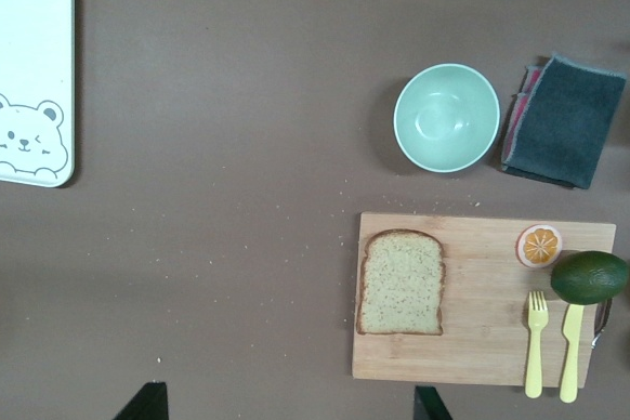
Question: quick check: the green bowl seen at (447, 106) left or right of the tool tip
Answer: Pretty sure it's right.

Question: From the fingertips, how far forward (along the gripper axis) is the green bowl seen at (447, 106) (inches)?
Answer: About 14.3 in along the axis.

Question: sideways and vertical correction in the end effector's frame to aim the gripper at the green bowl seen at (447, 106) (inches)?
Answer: You'd move 6.5 in right and 7.3 in up.

